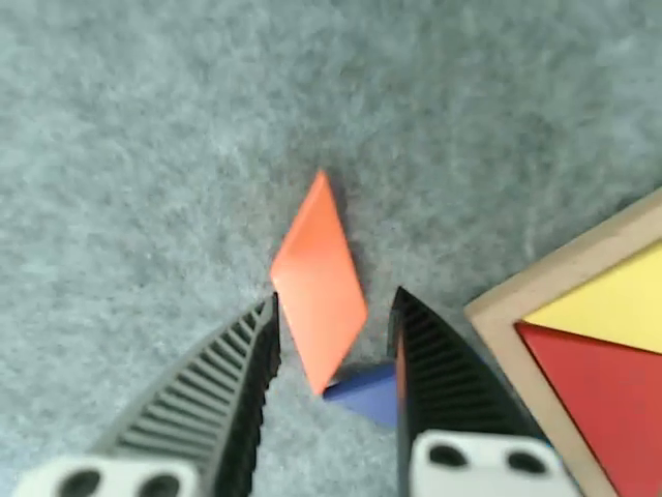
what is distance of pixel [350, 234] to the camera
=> about 14.7 cm
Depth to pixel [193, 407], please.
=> about 8.8 cm
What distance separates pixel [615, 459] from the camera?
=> about 16.2 cm
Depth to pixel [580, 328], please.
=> about 14.6 cm
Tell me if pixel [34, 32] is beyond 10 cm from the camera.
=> yes
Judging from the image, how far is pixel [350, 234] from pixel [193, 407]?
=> about 7.5 cm
